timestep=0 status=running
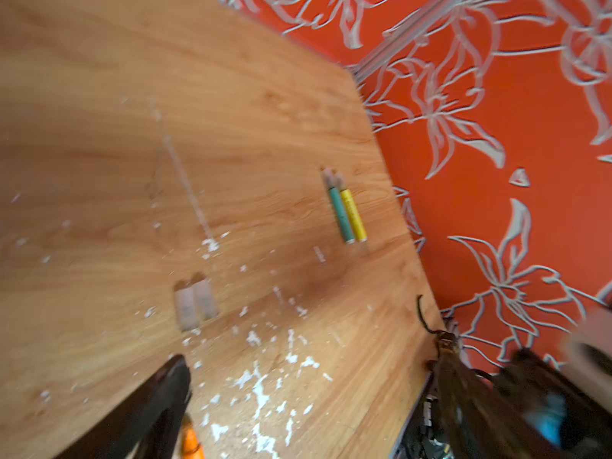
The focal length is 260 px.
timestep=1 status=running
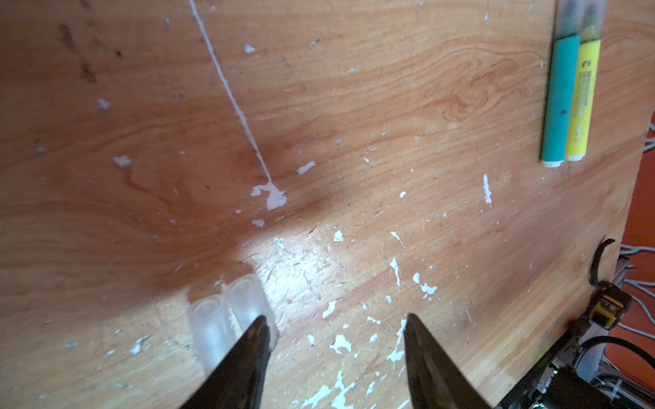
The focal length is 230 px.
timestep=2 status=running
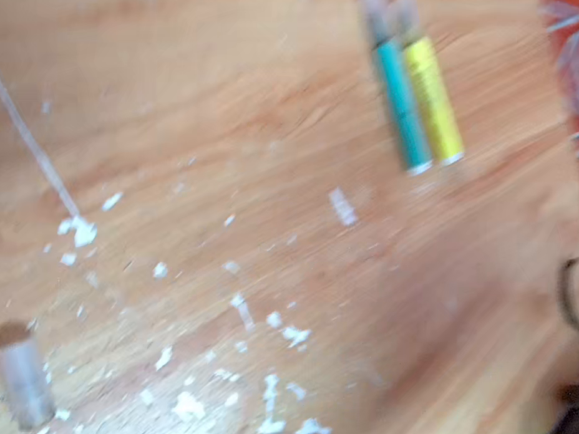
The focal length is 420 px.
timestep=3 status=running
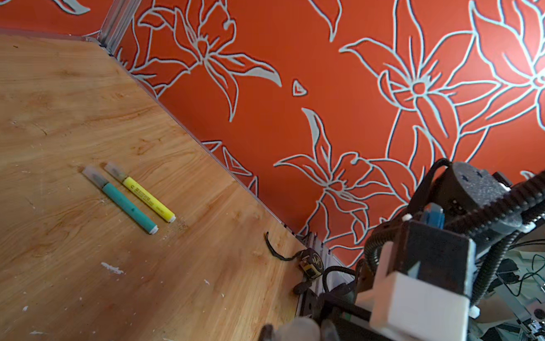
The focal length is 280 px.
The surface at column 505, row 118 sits 605mm from the camera.
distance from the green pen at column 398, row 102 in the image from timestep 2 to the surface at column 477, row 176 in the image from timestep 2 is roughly 125mm
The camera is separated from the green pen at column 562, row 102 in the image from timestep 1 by 192mm.
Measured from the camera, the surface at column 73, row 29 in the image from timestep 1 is 73mm away.
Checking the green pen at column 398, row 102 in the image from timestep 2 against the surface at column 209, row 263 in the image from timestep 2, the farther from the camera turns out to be the green pen at column 398, row 102 in the image from timestep 2.
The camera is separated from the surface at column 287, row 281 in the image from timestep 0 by 348mm.
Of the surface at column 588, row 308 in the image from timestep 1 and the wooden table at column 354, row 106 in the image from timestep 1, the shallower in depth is the wooden table at column 354, row 106 in the image from timestep 1.
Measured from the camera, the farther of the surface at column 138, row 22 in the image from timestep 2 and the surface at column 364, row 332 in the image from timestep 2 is the surface at column 364, row 332 in the image from timestep 2.
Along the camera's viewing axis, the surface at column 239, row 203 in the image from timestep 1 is 106mm out.
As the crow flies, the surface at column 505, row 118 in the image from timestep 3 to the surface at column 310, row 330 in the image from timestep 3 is 755mm.
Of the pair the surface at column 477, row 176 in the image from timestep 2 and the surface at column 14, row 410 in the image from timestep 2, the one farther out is the surface at column 477, row 176 in the image from timestep 2.
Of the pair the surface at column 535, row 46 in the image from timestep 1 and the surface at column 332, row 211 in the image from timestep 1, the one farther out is the surface at column 535, row 46 in the image from timestep 1.
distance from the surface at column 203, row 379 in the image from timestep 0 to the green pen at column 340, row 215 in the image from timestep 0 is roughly 311mm
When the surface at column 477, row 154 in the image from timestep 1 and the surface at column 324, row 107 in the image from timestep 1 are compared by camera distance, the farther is the surface at column 477, row 154 in the image from timestep 1.
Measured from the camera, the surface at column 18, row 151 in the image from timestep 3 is 402mm away.
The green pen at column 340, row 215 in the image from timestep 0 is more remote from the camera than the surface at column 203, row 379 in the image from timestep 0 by 218mm.
